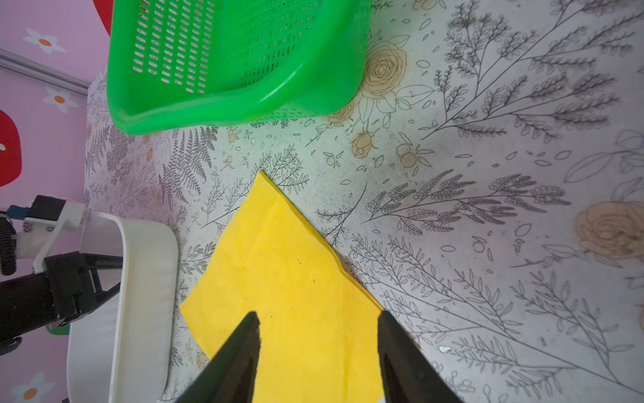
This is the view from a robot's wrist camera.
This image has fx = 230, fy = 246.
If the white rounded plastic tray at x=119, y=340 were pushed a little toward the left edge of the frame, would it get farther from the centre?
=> yes
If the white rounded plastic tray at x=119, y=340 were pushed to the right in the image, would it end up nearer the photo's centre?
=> yes
